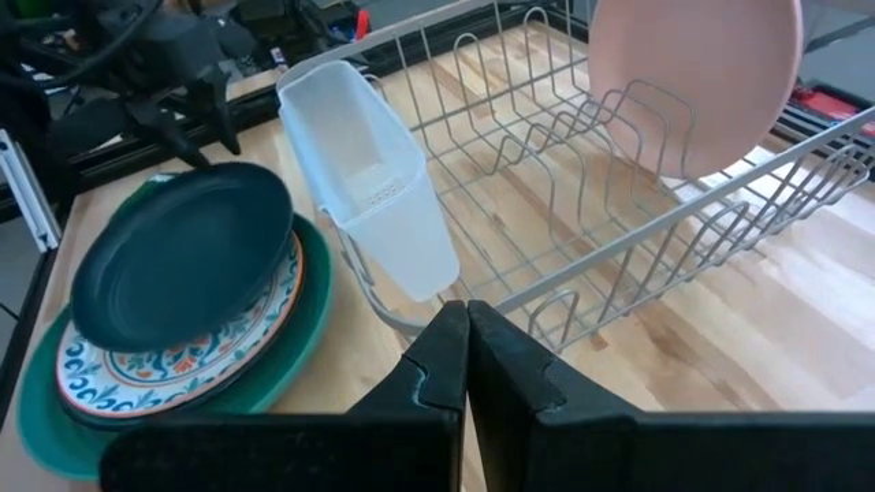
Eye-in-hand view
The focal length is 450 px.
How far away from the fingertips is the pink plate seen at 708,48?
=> 34.1 cm
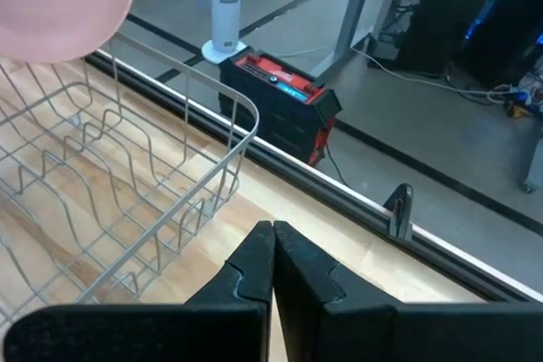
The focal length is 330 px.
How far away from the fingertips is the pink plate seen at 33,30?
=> 35.8 cm
